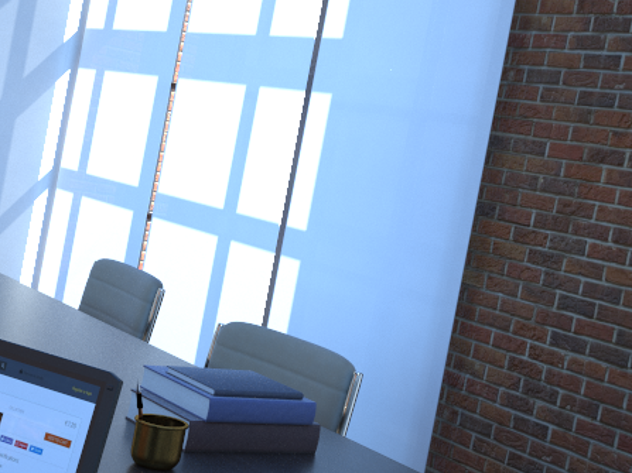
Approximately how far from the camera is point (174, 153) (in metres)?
6.62

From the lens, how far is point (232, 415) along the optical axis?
227cm

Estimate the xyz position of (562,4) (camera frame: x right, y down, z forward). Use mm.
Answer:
(904, -852, 4576)

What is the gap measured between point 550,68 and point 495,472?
4.89 feet

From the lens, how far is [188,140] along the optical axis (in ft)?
21.4

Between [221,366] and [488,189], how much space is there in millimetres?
1843

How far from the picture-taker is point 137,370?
2.92 meters

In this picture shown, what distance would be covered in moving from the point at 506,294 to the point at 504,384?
1.09 feet

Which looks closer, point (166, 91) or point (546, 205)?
point (546, 205)

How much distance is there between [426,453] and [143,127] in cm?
294

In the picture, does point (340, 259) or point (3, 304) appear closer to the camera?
point (3, 304)

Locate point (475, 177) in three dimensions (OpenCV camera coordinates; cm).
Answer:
(60, -23, 473)

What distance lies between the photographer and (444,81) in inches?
194

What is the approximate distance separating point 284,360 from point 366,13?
2.65 meters

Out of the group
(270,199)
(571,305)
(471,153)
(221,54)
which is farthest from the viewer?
(221,54)

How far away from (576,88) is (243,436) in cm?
258

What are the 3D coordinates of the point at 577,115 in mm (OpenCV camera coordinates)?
(933, -434, 4453)

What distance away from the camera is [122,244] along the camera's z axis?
6.97 meters

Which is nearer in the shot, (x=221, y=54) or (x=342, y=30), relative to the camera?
(x=342, y=30)

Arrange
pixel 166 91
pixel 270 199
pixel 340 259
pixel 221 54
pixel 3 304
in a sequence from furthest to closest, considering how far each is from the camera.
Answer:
pixel 166 91 → pixel 221 54 → pixel 270 199 → pixel 340 259 → pixel 3 304

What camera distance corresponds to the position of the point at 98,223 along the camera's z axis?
7.24 m

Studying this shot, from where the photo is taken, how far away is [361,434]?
5094 millimetres

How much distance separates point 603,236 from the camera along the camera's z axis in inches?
169
